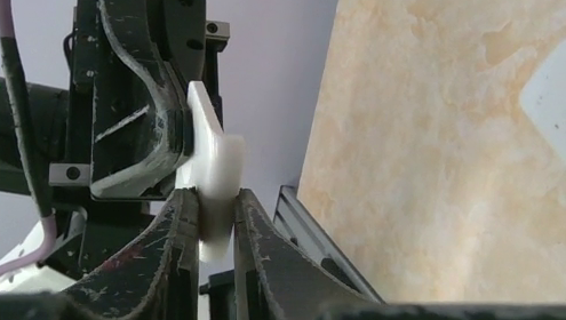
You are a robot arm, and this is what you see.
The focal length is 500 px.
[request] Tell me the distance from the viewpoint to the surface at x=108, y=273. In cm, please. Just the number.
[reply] 8.2
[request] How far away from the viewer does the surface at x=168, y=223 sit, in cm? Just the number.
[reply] 10.8
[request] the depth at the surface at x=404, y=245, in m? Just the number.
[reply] 0.459
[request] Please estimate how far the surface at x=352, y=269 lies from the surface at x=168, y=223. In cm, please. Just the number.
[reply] 45.4
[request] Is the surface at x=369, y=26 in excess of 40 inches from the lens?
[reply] No
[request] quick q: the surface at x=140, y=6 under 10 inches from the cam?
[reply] Yes
